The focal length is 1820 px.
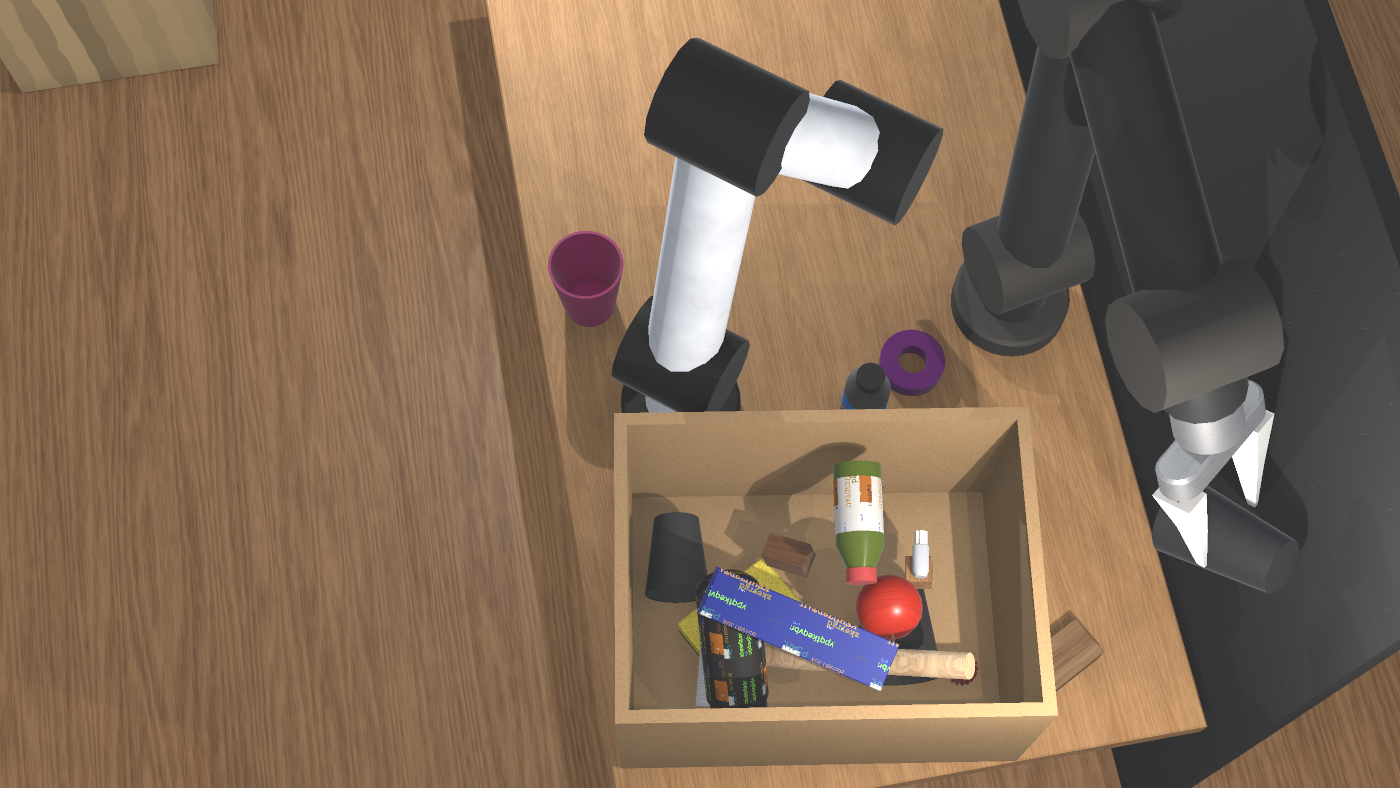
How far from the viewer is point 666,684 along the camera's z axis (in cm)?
187.5

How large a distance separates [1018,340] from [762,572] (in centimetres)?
38.5

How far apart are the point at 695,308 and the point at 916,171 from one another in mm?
244

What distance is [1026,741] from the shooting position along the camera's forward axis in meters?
1.758

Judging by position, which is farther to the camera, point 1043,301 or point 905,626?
point 1043,301

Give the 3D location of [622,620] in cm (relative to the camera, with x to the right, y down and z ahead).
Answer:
(-7.1, 20.8, 167.7)

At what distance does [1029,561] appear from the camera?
1.706 metres

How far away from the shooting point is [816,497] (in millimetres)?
1953

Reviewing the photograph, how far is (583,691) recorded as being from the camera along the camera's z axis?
2.523 meters

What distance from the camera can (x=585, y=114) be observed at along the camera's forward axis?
2129 millimetres

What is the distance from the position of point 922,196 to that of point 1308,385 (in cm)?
57.8

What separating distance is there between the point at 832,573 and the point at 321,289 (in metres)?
1.142

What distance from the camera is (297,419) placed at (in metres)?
2.668

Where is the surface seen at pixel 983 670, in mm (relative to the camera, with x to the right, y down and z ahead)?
(293, 286, 1884)

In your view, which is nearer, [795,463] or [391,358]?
[795,463]

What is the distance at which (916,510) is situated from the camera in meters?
1.948

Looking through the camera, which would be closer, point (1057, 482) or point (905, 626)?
point (905, 626)
